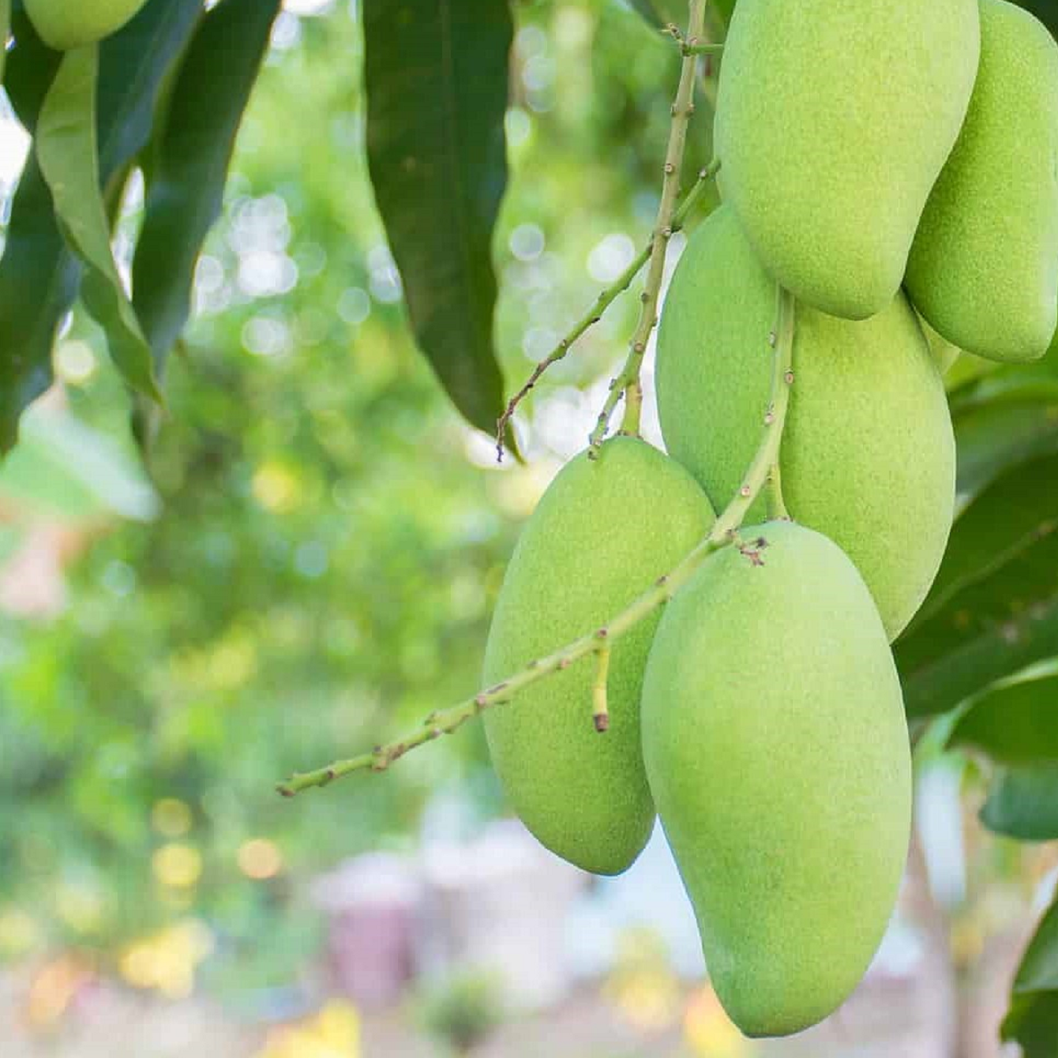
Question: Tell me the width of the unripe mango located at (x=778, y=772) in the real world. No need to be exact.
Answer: 2 inches

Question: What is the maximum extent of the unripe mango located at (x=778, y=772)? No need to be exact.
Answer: 5 inches

